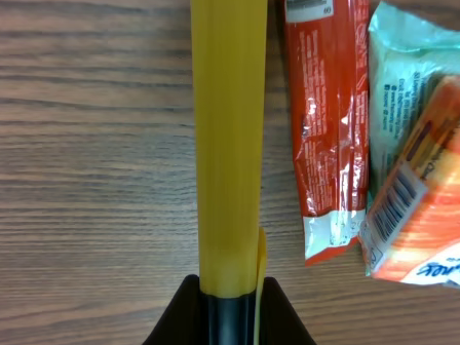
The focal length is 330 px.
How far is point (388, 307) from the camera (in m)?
0.207
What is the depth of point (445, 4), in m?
0.113
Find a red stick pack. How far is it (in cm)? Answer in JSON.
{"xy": [327, 12], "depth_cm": 10.1}
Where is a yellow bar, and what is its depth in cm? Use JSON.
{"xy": [229, 10], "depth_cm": 5.3}
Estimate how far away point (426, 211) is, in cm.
9.7
